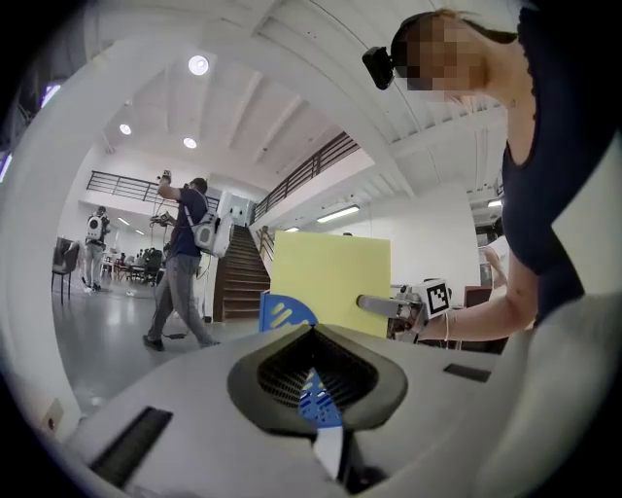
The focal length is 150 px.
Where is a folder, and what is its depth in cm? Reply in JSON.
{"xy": [331, 283], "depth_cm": 26.4}
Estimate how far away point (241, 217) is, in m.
7.401
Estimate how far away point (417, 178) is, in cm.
212.6
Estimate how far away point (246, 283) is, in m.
2.984
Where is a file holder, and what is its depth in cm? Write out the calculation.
Location: (284, 313)
Edges: (259, 312), (312, 312)
Size in the image = 312 - 259 = 53 px
True size ≈ 9.6 cm
Depth = focal length · true size / size in the image = 150 · 9.6 / 53 = 27.2 cm
